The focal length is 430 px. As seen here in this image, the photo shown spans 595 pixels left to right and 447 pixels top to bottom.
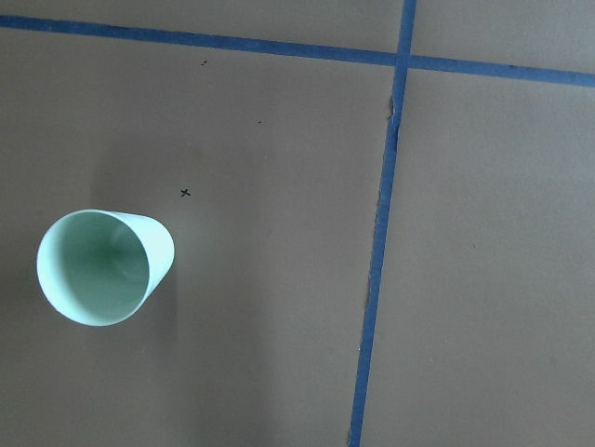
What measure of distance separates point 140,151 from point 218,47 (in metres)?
0.105

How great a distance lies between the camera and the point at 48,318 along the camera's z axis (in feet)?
1.205

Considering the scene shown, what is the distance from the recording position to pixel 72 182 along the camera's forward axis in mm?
357

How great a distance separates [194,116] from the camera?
1.151ft

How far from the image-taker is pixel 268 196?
0.356 meters

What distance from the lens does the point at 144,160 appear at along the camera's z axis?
355 mm

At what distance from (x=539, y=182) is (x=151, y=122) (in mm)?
321

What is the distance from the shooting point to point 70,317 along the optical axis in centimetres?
28.2

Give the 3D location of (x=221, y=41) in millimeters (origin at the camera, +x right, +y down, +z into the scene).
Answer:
(-62, -145, 345)

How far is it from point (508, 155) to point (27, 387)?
0.453m

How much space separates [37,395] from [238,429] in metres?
0.178

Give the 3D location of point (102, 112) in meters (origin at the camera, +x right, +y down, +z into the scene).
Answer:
(-0.160, -0.090, 0.352)

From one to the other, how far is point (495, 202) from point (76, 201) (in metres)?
0.346

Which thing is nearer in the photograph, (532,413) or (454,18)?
(454,18)

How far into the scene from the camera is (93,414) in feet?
1.227

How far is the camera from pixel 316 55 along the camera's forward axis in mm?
345

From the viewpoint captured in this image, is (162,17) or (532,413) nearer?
(162,17)

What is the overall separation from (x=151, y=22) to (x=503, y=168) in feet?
1.012

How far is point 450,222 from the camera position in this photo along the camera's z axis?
0.355m

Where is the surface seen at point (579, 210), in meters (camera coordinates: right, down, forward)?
(0.231, -0.009, 0.352)

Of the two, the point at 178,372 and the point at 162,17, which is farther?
the point at 178,372
